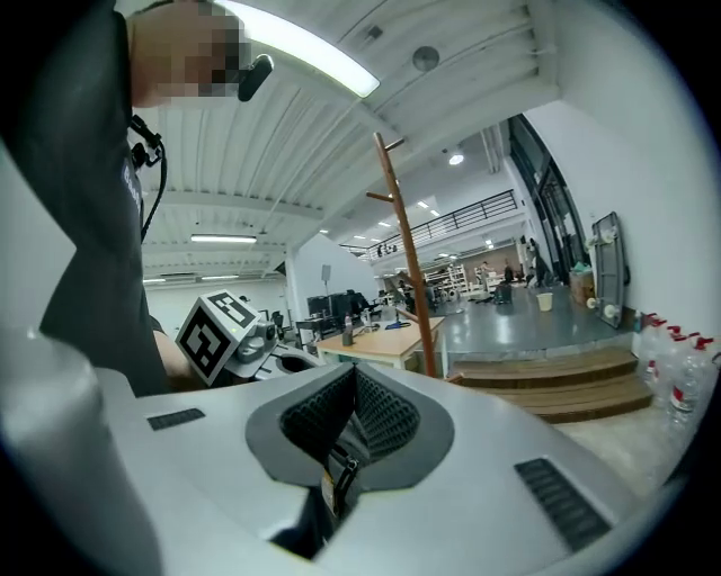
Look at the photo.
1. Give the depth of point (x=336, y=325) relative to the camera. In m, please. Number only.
3.24
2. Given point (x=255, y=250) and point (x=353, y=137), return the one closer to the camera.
point (x=353, y=137)
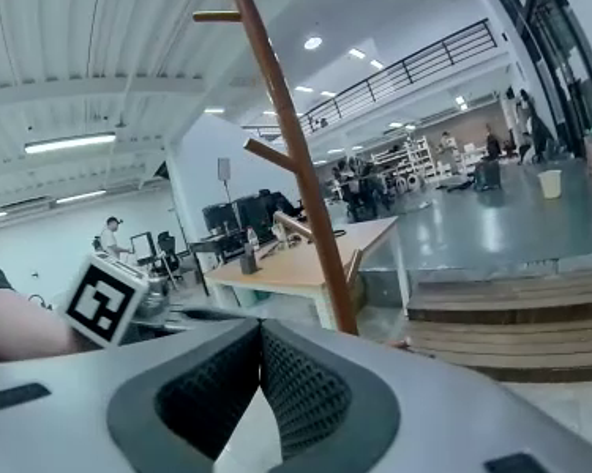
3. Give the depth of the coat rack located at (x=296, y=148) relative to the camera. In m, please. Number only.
0.33
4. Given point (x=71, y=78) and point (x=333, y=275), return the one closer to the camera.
point (x=333, y=275)
